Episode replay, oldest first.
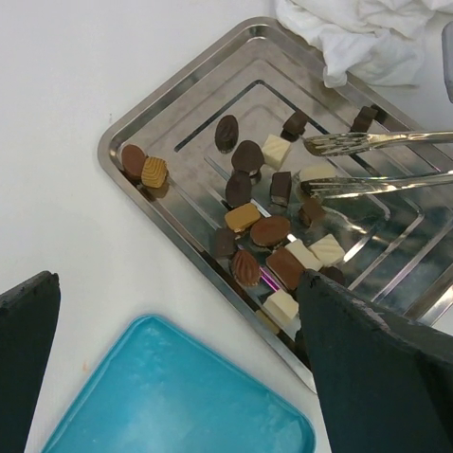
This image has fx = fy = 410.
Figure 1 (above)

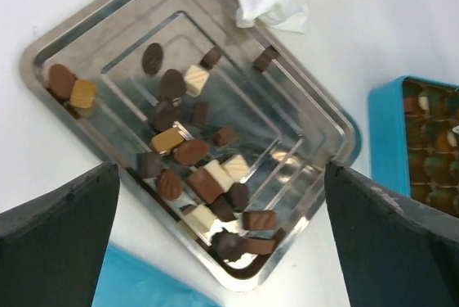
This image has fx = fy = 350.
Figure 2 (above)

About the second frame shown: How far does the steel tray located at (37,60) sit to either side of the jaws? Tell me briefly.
About 0.192 meters left.
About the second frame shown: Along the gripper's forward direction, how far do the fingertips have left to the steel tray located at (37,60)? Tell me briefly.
0.202 meters more.
